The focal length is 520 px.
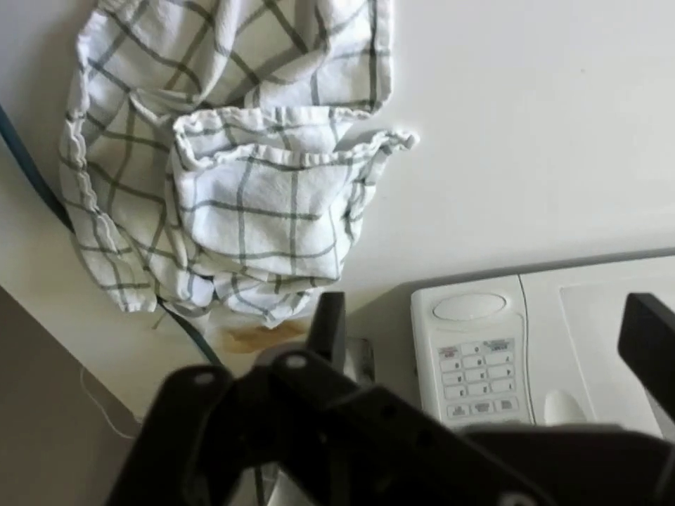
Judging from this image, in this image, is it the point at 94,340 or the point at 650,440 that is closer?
the point at 650,440

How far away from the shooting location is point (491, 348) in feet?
1.403

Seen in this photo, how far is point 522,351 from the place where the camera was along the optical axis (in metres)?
0.419

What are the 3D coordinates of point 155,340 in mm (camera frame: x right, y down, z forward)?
(-196, 95, 579)

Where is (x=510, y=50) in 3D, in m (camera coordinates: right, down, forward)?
(0.108, -0.126, 0.314)

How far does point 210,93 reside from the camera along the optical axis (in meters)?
0.337

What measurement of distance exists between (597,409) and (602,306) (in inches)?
3.67

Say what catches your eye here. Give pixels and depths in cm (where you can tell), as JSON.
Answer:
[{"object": "door handle", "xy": [565, 408], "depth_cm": 38.3}, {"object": "large oval button", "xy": [470, 306], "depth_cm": 45.4}, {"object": "dark cable", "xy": [5, 133]}, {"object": "keypad", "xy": [478, 368], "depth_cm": 42.0}]

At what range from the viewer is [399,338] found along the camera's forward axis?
0.573 m

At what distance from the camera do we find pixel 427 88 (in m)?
0.336

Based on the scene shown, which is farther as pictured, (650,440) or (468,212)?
(468,212)

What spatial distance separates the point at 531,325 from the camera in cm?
43.0

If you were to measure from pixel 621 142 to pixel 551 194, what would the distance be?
6.4cm

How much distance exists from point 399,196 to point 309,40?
0.147 m

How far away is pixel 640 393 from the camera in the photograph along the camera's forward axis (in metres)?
0.378

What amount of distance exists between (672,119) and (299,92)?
26.3 cm

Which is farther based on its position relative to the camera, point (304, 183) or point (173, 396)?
point (304, 183)

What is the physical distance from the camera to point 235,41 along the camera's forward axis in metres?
0.312
